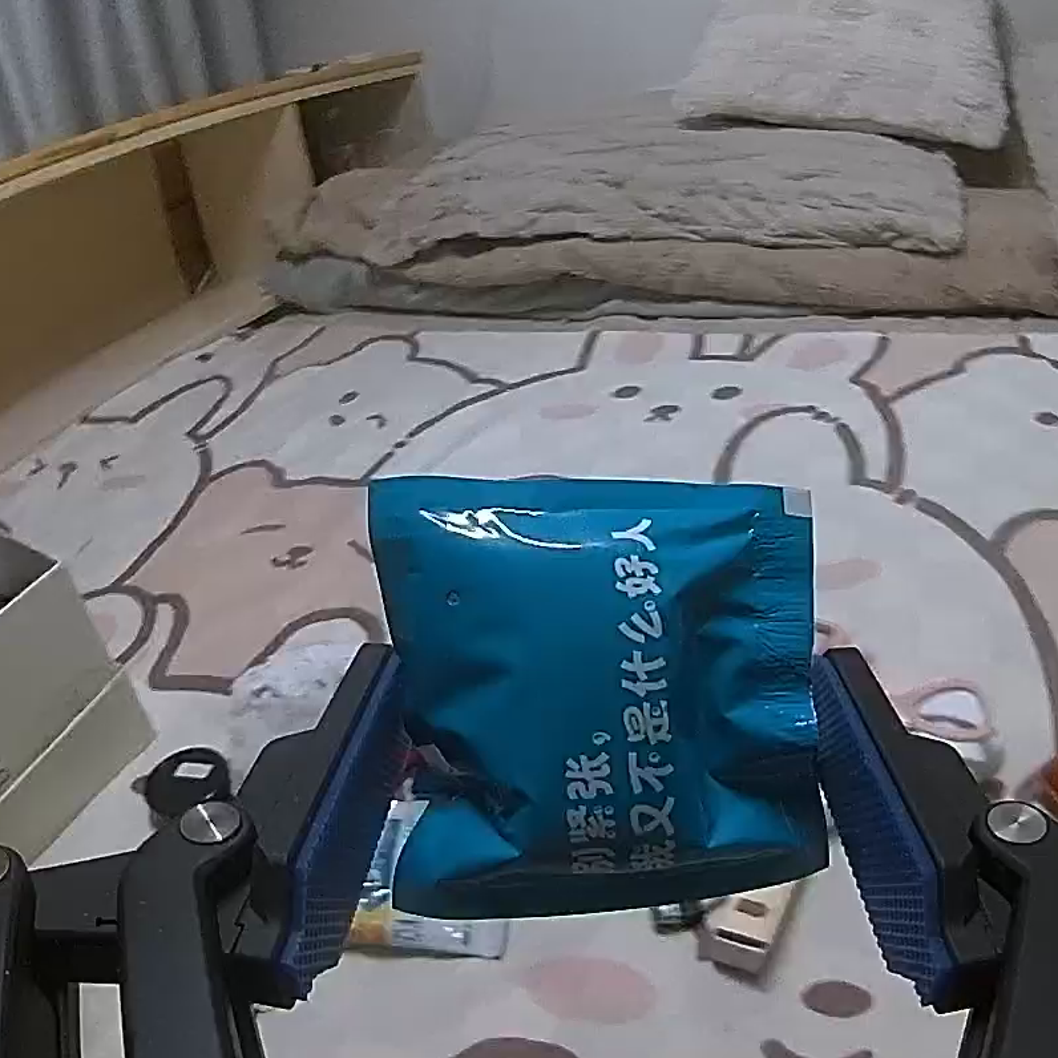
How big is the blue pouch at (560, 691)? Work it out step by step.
Real size ≈ 5.6 cm
Endpoints: (403, 700), (808, 679)
Size in the image = sqrt((808 - 403)^2 + (700 - 679)^2) = 406 px
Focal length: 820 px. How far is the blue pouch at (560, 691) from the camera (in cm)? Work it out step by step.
Depth = focal length * real size / size in the image = 820 * 5.6 / 406 = 11.3 cm
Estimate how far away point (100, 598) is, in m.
0.51
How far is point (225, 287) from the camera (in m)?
1.17
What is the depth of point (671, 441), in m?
0.61
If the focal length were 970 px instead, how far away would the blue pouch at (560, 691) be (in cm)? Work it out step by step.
Depth = focal length * real size / size in the image = 970 * 5.6 / 406 = 13.4 cm
